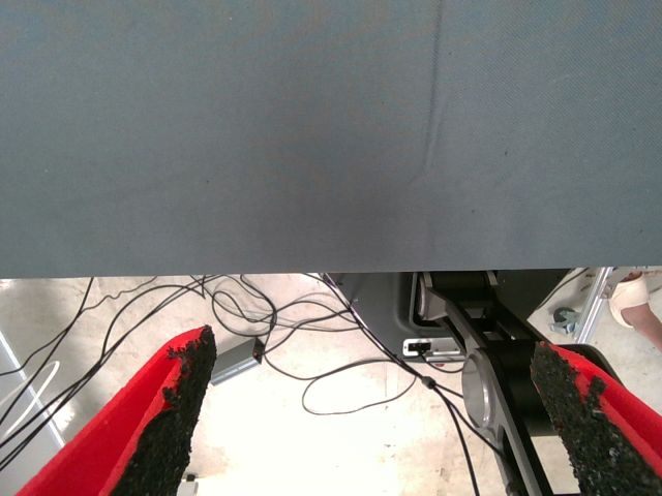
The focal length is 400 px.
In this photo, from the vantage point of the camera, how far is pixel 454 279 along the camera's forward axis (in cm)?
88.5

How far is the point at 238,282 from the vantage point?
1.301 meters

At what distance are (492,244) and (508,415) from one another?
0.320 metres

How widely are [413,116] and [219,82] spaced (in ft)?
0.334

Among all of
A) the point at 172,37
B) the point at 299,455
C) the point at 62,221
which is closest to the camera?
the point at 172,37

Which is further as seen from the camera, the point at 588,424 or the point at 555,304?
the point at 555,304

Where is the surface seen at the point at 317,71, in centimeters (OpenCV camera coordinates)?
(-1.1, -9.1, 20.2)

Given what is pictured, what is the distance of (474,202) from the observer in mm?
240

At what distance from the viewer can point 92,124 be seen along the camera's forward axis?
211mm

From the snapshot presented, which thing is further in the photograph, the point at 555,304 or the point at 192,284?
the point at 555,304

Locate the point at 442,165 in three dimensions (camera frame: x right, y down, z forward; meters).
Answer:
(0.059, -0.049, 0.229)

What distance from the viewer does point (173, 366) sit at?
0.261ft

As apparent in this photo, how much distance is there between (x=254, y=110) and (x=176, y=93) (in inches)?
1.59

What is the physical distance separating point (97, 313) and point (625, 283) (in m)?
1.695

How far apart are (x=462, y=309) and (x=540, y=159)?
564 mm

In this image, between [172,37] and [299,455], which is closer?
[172,37]

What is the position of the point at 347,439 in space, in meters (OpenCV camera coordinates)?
(0.038, 0.799, 1.704)

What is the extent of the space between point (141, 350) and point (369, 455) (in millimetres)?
1062

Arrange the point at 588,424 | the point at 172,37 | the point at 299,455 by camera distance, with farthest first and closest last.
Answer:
the point at 299,455, the point at 172,37, the point at 588,424

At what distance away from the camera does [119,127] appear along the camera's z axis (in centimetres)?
21.2

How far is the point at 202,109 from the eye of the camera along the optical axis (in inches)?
8.22

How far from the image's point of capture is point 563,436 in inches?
3.39

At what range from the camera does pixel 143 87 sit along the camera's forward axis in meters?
0.203
